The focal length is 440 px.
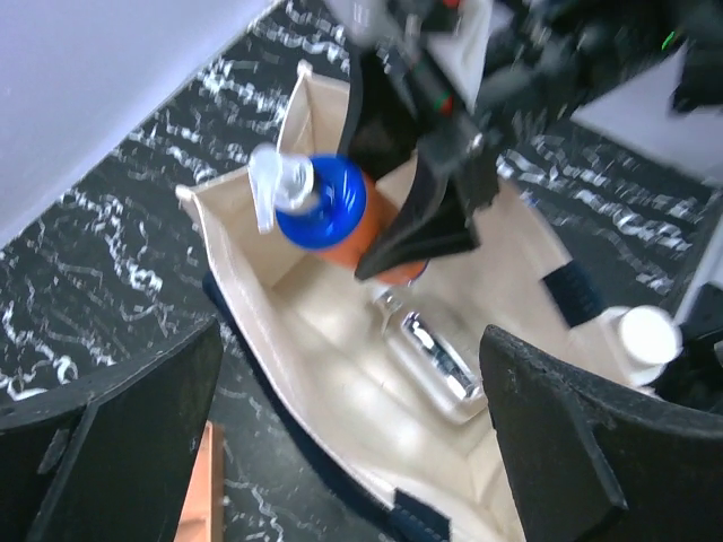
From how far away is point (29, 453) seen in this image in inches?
2.45

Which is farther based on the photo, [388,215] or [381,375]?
[381,375]

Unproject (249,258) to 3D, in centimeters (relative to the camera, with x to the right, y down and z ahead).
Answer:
(-10.0, -1.5, 42.4)

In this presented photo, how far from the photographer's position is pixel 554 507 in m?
0.091

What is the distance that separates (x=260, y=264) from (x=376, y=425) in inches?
7.85

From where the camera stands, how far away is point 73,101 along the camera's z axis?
0.547m

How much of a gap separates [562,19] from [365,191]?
125 mm

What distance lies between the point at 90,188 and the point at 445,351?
502 millimetres

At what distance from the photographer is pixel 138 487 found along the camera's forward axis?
9.3cm

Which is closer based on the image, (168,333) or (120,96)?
(168,333)

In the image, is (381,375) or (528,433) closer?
(528,433)

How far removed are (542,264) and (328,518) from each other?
1.059 feet

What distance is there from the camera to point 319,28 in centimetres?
69.9

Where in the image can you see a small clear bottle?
(435, 359)

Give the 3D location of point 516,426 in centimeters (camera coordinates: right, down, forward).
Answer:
(4.1, 3.9, 11.1)

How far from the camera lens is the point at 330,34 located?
69.4 centimetres

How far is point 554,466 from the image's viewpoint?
9.1 centimetres

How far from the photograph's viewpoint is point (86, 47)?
52.6cm
